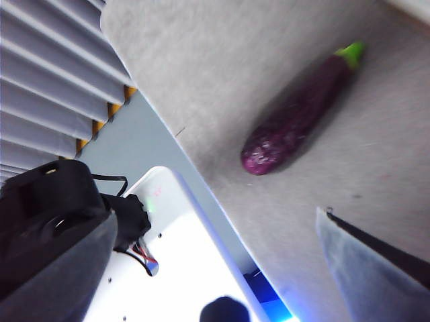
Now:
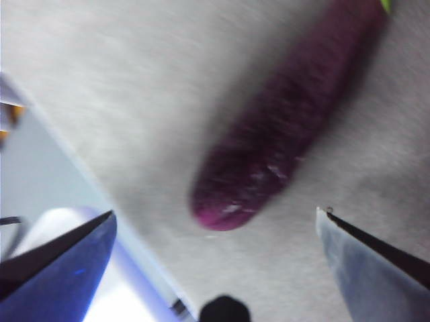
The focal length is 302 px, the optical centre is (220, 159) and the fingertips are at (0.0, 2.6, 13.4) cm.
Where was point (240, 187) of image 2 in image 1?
[269, 147]
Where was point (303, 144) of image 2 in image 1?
[305, 129]
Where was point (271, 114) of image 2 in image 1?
[288, 111]
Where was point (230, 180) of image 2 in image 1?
[264, 142]
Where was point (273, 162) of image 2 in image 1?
[287, 134]
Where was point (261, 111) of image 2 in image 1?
[283, 109]
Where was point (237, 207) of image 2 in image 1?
[266, 158]
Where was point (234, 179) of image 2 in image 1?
[266, 142]
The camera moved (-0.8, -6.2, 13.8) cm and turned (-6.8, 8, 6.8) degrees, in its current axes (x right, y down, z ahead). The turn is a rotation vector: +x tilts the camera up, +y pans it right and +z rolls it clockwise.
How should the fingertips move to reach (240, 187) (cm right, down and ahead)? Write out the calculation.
Same point in image 1: (269, 147)
Lens distortion: small
Corrected for the turn = (269, 147) rotated by (6.8, -8, -6.8) degrees = (223, 108)
Parallax in y = 108 − 187 = -79 px
Pixels from centre = 108 − 159 = -51 px
Depth = (focal length × move down − pixels from centre × move ahead) ÷ parallax = (302 × (-6.2) − (-51) × 13.8) ÷ (-79) = (-1872.4 − (-703.8)) ÷ (-79) = -1168.6 ÷ (-79) = 14.8 cm
Right of the camera = (x − centre x) × depth ÷ focal length = (240 − 220) × 14.8 ÷ 302 = 1.0 cm
Down from the camera = (y − centre y) × depth ÷ focal length = (187 − 159) × 14.8 ÷ 302 = 1.4 cm
Offset = (right, down, depth) − fingertips = (1.0, 1.4, 14.8) − (0.0, 2.6, 13.4) = (1.0, -1.2, 1.4) cm
Is that point where the fingertips would close? no
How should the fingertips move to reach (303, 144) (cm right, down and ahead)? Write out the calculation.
Same point in image 1: (305, 129)
Lens distortion: small
Corrected for the turn = (305, 129) rotated by (6.8, -8, -6.8) degrees = (256, 86)
Parallax in y = 86 − 144 = -58 px
Pixels from centre = 86 − 159 = -73 px
Depth = (focal length × move down − pixels from centre × move ahead) ÷ parallax = (302 × (-6.2) − (-73) × 13.8) ÷ (-58) = (-1872.4 − (-1007.4)) ÷ (-58) = -865 ÷ (-58) = 14.9 cm
Right of the camera = (x − centre x) × depth ÷ focal length = (303 − 220) × 14.9 ÷ 302 = 4.1 cm
Down from the camera = (y − centre y) × depth ÷ focal length = (144 − 159) × 14.9 ÷ 302 = -0.7 cm
Offset = (right, down, depth) − fingertips = (4.1, -0.7, 14.9) − (0.0, 2.6, 13.4) = (4.1, -3.3, 1.5) cm
Is that point where the fingertips would close? no
